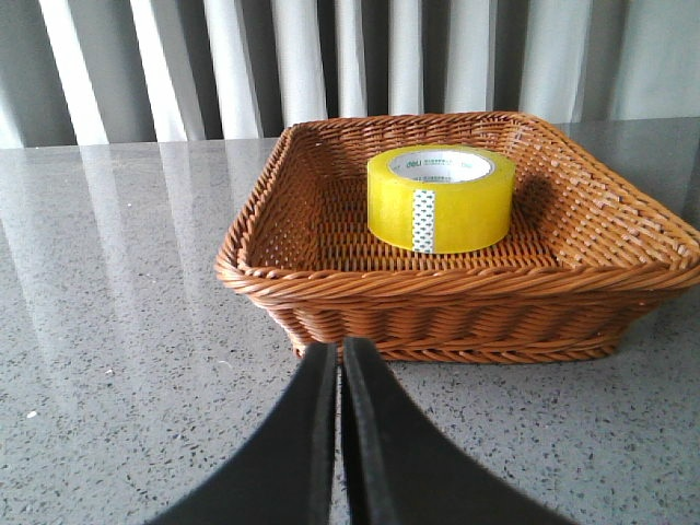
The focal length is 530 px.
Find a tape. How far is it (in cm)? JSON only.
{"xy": [439, 199], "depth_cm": 36.9}
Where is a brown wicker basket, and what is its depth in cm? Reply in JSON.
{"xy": [592, 256], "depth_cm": 34.0}
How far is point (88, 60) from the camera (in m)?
0.713
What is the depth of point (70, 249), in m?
0.456
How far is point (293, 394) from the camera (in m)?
0.087
